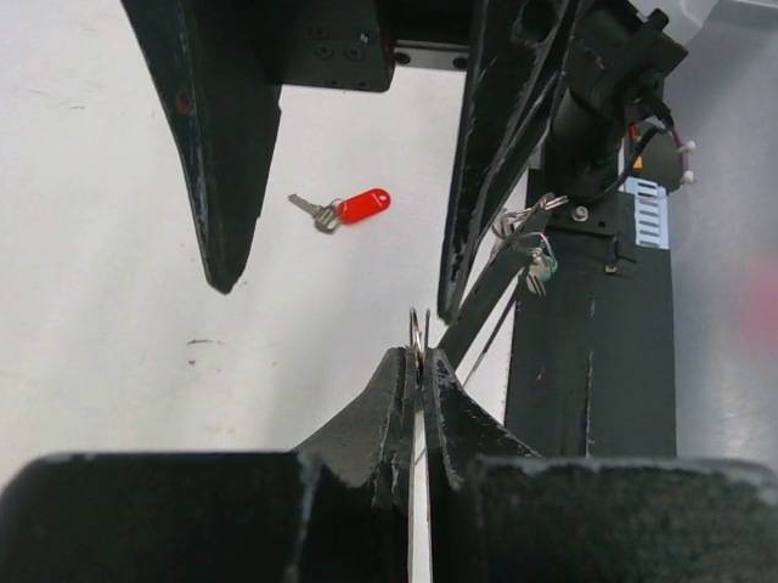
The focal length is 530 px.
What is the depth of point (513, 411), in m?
0.379
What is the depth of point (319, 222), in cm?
42.8
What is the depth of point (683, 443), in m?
0.379
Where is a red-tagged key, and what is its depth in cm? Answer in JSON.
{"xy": [367, 203], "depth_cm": 43.5}
